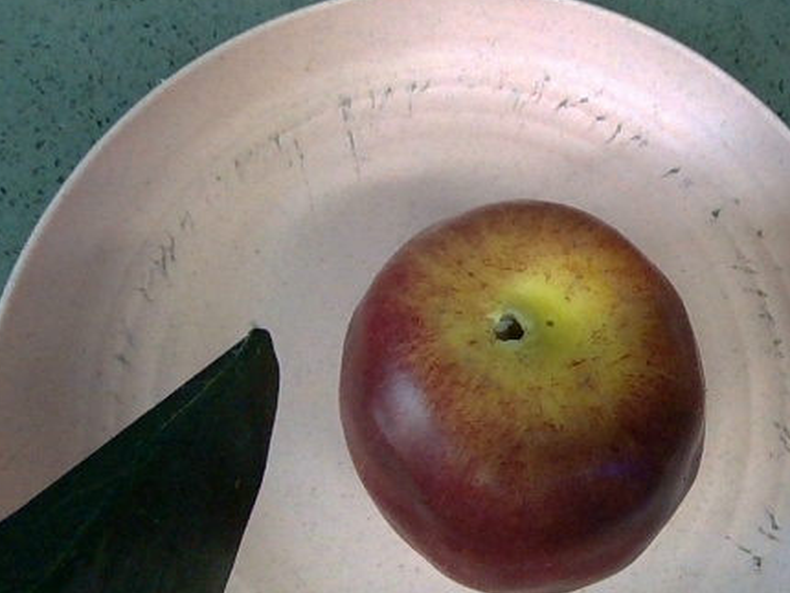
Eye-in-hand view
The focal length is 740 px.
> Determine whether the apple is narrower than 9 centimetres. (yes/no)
yes
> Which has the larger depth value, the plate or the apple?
plate
